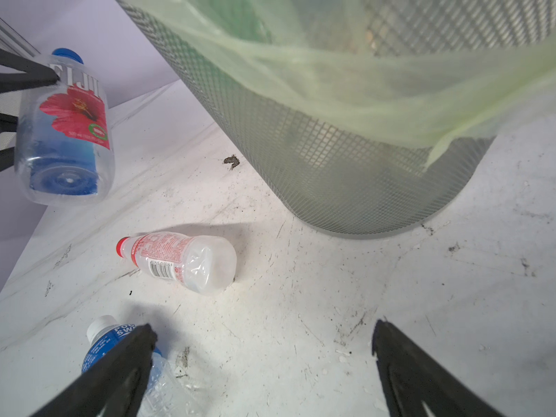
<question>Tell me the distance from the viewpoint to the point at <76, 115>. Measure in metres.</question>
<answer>0.182 metres</answer>
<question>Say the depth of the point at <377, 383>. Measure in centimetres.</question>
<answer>19.1 centimetres</answer>
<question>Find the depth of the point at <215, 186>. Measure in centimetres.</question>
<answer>34.8 centimetres</answer>
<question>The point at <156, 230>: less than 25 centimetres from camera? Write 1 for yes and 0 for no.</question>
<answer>0</answer>
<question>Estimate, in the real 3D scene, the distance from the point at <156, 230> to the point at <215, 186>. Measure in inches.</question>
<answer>4.5 inches</answer>
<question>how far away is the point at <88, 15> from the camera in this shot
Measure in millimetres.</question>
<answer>465 millimetres</answer>
